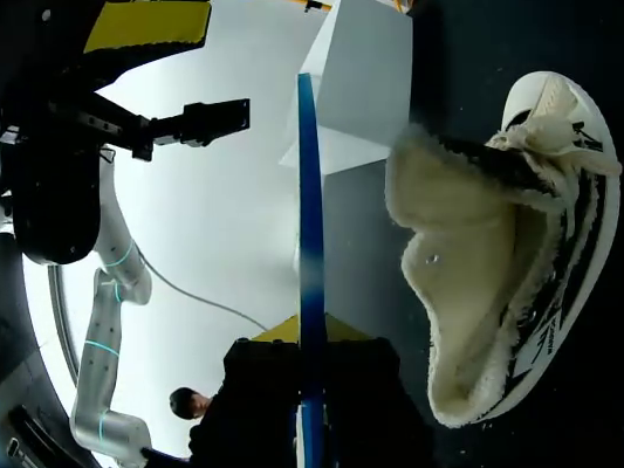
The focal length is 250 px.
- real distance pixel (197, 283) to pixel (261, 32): 176 cm.
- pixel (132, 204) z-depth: 131 cm.
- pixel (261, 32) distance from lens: 125 cm.
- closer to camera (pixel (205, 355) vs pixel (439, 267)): Pixel (439, 267).
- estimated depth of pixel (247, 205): 147 cm.
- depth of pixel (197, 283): 146 cm.
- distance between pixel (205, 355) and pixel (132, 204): 113 cm.
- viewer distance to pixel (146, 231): 135 cm.
